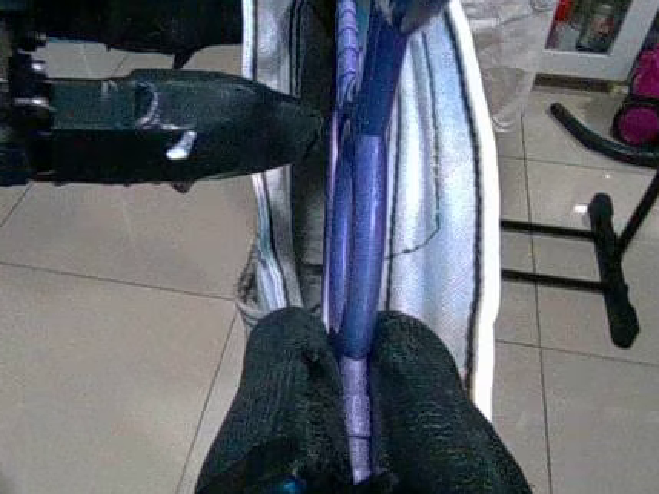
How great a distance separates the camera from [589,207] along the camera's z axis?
1.24 meters

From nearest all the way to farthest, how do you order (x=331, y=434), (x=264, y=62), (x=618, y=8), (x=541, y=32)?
(x=331, y=434)
(x=264, y=62)
(x=541, y=32)
(x=618, y=8)

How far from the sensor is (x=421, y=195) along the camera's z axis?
12.5cm

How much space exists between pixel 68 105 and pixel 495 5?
0.76 metres

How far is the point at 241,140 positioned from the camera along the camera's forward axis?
14.6cm

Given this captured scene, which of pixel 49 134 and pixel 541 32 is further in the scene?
pixel 541 32

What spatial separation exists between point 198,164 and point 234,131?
12 mm

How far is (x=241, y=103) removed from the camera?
0.14m

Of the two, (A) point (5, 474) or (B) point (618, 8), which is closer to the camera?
(A) point (5, 474)

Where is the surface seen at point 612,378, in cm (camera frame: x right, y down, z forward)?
(45.0, 21.1, 100.5)

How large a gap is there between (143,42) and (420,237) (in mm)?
131

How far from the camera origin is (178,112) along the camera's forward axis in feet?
0.46

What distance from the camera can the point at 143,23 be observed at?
0.643 feet

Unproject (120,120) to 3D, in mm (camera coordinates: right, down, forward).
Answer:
(-46, -28, 137)

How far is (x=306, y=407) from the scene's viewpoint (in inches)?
2.59

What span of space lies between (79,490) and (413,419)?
37.07 inches

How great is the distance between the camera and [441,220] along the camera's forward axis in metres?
0.12

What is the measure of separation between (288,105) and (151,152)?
3.4 centimetres

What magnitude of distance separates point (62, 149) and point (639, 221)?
1088 millimetres

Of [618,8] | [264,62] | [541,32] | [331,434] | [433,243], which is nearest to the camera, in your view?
[331,434]

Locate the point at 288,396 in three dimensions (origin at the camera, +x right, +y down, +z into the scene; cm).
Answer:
(-0.5, 1.6, 6.7)

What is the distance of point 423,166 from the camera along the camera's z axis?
0.420ft

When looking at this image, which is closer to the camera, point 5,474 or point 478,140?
point 478,140
